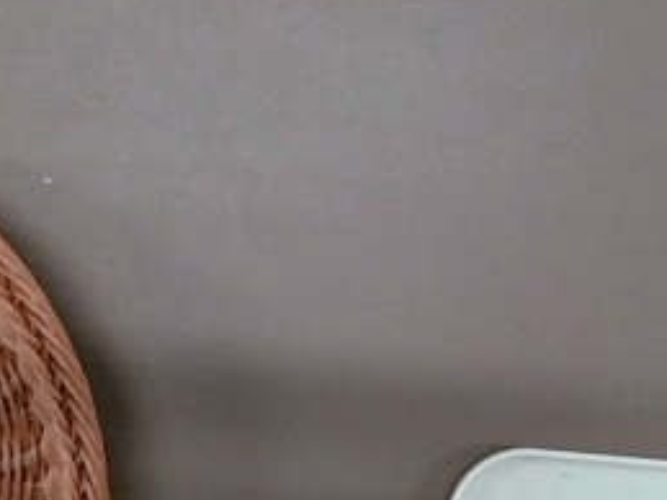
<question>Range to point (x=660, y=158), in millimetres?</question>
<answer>438</answer>
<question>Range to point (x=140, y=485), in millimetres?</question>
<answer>437</answer>
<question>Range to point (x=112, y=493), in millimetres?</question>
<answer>436</answer>
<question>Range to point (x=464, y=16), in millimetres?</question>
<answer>435</answer>
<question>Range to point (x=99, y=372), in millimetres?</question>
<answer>435</answer>
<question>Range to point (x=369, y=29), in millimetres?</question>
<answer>434</answer>
